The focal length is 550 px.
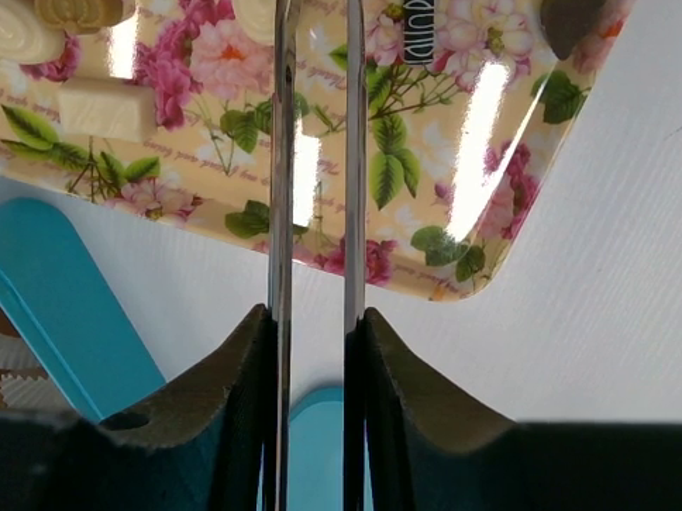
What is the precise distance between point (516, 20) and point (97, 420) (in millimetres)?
234

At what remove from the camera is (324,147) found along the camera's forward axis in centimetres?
22.7

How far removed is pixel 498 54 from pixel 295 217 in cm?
10.5

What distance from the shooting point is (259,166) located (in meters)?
0.23

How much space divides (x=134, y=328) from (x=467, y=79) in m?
0.20

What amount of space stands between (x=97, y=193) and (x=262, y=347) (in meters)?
0.15

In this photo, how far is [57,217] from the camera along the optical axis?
24.7 cm

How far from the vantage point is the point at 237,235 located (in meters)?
0.23

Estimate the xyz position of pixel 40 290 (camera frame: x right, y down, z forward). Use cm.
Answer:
(-12.2, 1.4, 22.0)

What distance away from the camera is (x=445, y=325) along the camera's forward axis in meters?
0.27

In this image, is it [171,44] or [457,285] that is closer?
[171,44]

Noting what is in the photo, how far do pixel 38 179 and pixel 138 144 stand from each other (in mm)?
44

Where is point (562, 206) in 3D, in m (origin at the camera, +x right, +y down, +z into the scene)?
(0.095, -0.021, 0.238)

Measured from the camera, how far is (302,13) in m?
0.20

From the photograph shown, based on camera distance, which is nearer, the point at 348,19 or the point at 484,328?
the point at 348,19

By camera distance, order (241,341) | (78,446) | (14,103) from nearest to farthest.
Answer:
(78,446) → (241,341) → (14,103)

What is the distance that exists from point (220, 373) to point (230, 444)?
0.03m

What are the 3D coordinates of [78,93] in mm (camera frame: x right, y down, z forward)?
(-101, -62, 207)

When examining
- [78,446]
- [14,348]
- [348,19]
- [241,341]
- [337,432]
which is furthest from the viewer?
[337,432]

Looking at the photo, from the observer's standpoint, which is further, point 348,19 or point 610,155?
point 610,155

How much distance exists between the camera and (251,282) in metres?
0.26

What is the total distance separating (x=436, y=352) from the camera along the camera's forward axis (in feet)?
0.91

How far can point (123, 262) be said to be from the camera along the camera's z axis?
0.856 ft
